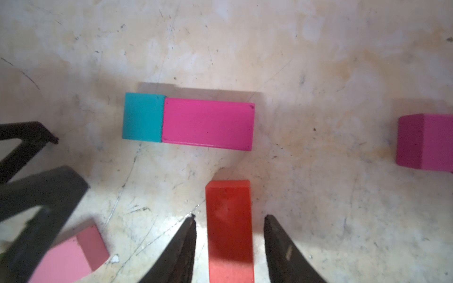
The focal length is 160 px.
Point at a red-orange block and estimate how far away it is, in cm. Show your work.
Pixel: (228, 206)
Opposite edges: (207, 233), (251, 231)
Span in pixels = √((251 − 207)² + (233 − 231)²) = 44 px
Real span ≈ 2.9 cm
Depth = focal length × real span / span in pixels = 160 × 2.9 / 44 = 10.5 cm
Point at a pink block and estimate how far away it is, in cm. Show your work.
Pixel: (205, 123)
Opposite edges: (163, 120), (253, 127)
Span in pixels = √((253 − 163)² + (127 − 120)²) = 90 px
Real span ≈ 6.0 cm
Depth = focal length × real span / span in pixels = 160 × 6.0 / 90 = 10.7 cm
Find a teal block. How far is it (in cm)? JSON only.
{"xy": [144, 106], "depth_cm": 10.8}
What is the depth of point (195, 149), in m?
0.12
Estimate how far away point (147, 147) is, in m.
0.12
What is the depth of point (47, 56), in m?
0.13
